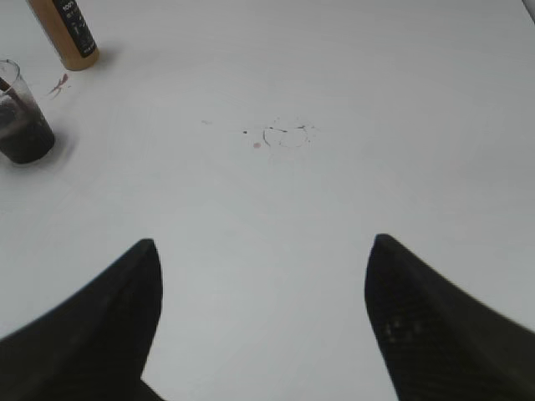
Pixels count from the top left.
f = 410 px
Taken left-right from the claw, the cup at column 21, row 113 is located 24 cm left.
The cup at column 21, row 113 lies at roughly 41 cm from the camera.
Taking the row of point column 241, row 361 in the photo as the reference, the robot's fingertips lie above it.
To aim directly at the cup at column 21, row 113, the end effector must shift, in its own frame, down.
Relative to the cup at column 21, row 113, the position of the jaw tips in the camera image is lower.
